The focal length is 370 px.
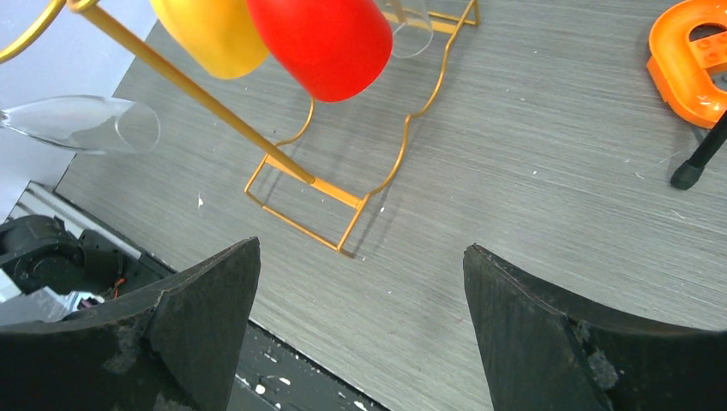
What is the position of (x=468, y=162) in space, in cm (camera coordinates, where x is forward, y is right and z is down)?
(42.8, 11.9, -5.1)

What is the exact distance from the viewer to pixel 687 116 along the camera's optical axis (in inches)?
13.83

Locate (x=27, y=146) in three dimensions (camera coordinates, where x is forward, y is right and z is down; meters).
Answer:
(0.659, -0.607, -0.108)

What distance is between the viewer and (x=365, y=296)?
42.3 cm

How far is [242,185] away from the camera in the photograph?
1.720ft

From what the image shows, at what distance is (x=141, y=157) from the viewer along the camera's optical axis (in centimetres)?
60.8

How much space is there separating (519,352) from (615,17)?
0.481 metres

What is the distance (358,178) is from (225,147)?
22.5 centimetres

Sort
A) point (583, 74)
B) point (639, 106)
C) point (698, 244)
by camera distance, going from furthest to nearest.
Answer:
1. point (583, 74)
2. point (639, 106)
3. point (698, 244)

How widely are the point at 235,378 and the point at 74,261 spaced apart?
9.97 inches

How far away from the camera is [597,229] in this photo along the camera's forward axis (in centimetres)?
36.7

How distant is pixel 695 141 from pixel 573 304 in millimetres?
401

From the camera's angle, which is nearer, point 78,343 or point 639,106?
point 78,343

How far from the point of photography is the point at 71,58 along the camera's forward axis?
0.668m

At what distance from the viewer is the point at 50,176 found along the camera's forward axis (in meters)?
0.685

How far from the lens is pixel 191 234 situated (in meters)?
0.529

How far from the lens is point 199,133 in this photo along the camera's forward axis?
0.581 meters

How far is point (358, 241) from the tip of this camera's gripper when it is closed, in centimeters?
29.6

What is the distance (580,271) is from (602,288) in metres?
0.023

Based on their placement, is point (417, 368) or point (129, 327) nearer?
point (129, 327)

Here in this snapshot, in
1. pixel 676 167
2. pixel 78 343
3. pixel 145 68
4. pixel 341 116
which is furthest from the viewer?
pixel 145 68

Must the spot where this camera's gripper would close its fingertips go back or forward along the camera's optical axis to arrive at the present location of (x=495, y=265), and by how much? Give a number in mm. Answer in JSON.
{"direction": "back", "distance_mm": 37}

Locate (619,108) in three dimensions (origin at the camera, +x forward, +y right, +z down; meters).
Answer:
(0.391, 0.270, -0.105)

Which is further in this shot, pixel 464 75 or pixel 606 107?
pixel 464 75

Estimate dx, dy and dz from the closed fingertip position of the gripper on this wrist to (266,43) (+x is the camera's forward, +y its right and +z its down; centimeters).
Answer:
(9.9, -6.4, -12.7)

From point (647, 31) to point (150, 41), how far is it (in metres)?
0.776

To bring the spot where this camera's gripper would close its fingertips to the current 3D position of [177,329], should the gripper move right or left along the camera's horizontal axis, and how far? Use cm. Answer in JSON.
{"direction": "left", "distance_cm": 4.0}
